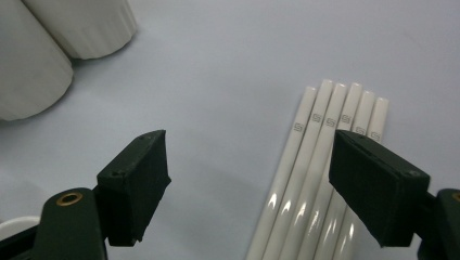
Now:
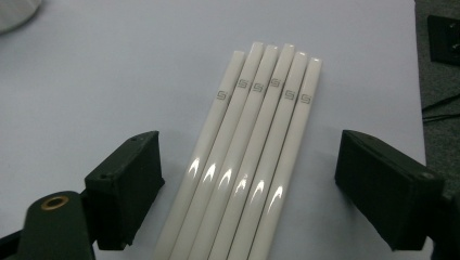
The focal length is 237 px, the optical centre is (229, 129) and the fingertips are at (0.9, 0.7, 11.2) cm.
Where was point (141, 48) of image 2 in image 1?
[221, 77]
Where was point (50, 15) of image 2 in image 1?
[142, 43]
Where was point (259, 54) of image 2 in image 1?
[329, 91]
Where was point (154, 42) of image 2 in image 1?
[233, 73]
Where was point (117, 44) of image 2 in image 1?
[200, 73]
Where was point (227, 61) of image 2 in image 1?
[299, 95]
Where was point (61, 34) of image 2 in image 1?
[151, 60]
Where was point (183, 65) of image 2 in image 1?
[260, 96]
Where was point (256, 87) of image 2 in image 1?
[329, 121]
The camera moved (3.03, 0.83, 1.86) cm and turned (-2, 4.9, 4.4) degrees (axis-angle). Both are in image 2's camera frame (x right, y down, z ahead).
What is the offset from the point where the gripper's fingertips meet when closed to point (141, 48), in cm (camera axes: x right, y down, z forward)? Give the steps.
Same point in image 1: (221, 77)
Lens distortion: small
Corrected for the turn = (221, 77) rotated by (2, -4.9, -4.4) degrees = (196, 69)
Shift in x = 196 - 141 = 55 px
Pixels from centre = 196 - 229 = -33 px
Depth = (focal length * move right - pixels from centre * move ahead) / shift = (237 * 3.03 - (-33) * 1.86) / 55 = (718.11 - (-61.38)) / 55 = 779.49 / 55 = 14.2 cm
Right of the camera = (x - centre x) * depth / focal length = (141 - 229) * 14.2 / 237 = -5.3 cm
Down from the camera = (y - centre y) * depth / focal length = (48 - 129) * 14.2 / 237 = -4.9 cm
Offset = (right, down, depth) - fingertips = (-5.3, -4.9, 14.2) - (0.9, 0.7, 11.2) = (-6.2, -5.6, 3.0) cm
Would closing now pinch that exact spot? no
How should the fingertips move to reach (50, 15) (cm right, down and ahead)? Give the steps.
Same point in image 1: (142, 43)
Lens distortion: small
Corrected for the turn = (142, 43) rotated by (2, -4.9, -4.4) degrees = (110, 38)
Shift in x = 110 - 50 = 60 px
Pixels from centre = 110 - 229 = -119 px
Depth = (focal length * move right - pixels from centre * move ahead) / shift = (237 * 3.03 - (-119) * 1.86) / 60 = (718.11 - (-221.34)) / 60 = 939.45 / 60 = 15.7 cm
Right of the camera ≈ -12.0 cm
Down from the camera ≈ -7.7 cm
Offset = (right, down, depth) - fingertips = (-12.0, -7.7, 15.7) - (0.9, 0.7, 11.2) = (-12.9, -8.4, 4.5) cm
Would closing now pinch that exact spot? no
